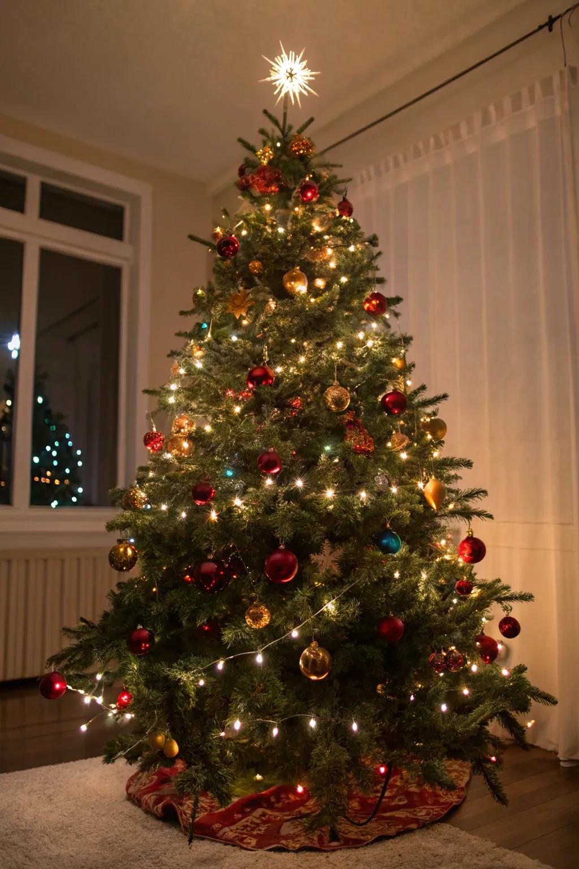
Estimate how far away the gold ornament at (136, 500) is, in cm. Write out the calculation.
Edges: (122, 500), (148, 500)
Physical size ~ 8.0 cm
Apparent size = 148 - 122 = 26 px
Focal length ~ 700 px
Depth = focal length * physical size / apparent size = 700 * 8.0 / 26 = 215.4 cm
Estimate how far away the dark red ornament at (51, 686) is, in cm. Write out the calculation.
Edges: (53, 672), (53, 700)
Physical size ~ 7.3 cm
Apparent size = 700 - 672 = 28 px
Depth = focal length * physical size / apparent size = 700 * 7.3 / 28 = 182.5 cm
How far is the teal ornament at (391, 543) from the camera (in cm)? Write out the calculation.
Edges: (389, 529), (389, 554)
Physical size ~ 6.7 cm
Apparent size = 554 - 529 = 25 px
Depth = focal length * physical size / apparent size = 700 * 6.7 / 25 = 187.6 cm
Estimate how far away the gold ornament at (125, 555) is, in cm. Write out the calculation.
Edges: (123, 539), (123, 572)
Physical size ~ 10.1 cm
Apparent size = 572 - 539 = 33 px
Depth = focal length * physical size / apparent size = 700 * 10.1 / 33 = 214.2 cm
